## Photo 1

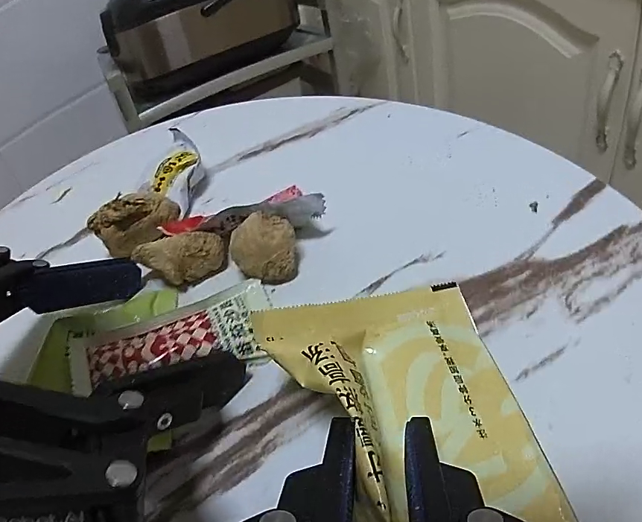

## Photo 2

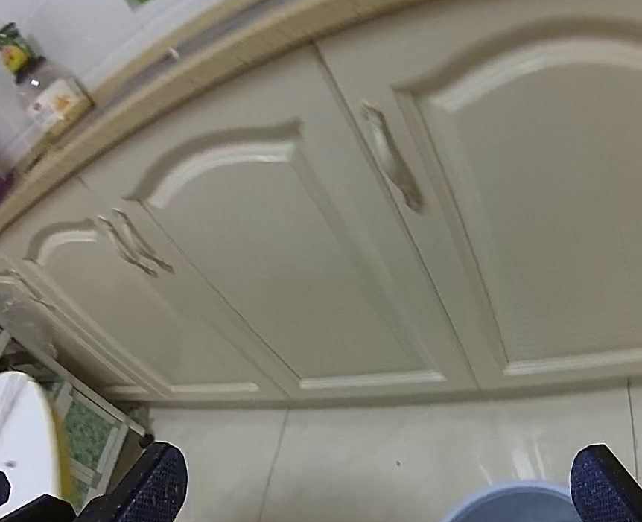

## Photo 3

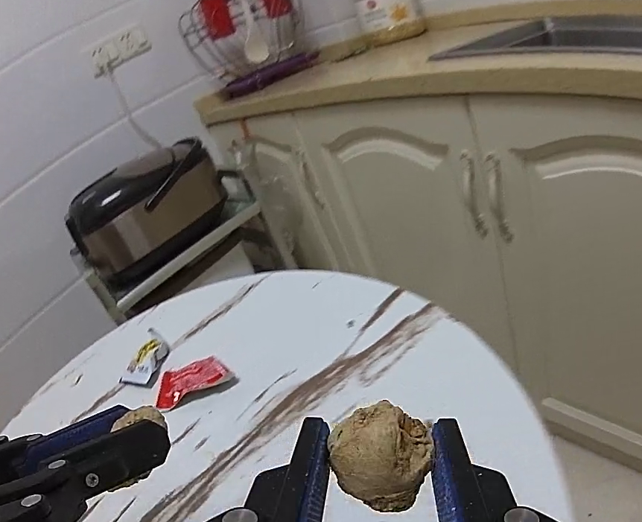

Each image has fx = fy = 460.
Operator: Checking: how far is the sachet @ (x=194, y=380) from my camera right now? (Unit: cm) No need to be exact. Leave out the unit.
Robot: 34
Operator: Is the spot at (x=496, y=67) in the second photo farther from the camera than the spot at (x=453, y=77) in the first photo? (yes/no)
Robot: no
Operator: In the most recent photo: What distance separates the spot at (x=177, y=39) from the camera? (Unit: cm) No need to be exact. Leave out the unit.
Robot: 116
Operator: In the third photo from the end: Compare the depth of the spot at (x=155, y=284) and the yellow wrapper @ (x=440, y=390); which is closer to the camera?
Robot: yellow wrapper @ (x=440, y=390)
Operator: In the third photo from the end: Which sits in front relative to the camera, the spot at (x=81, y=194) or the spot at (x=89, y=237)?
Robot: spot at (x=89, y=237)
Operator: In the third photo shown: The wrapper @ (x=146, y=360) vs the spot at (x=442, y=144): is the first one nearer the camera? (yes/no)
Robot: yes
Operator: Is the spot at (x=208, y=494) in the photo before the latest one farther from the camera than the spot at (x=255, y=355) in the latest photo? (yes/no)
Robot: yes
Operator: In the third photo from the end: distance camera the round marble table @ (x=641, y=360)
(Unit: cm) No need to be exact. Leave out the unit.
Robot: 13
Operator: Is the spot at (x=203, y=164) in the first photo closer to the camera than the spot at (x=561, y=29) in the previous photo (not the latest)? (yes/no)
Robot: yes
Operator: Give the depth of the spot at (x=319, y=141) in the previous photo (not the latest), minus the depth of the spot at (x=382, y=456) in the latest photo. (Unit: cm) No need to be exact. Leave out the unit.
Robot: 40
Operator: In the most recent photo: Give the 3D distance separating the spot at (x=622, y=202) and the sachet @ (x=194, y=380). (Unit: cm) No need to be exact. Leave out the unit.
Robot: 51
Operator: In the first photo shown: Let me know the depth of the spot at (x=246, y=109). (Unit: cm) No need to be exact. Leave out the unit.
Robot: 33
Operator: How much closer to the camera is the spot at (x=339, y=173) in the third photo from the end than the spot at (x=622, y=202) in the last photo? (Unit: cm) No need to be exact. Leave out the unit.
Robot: 23
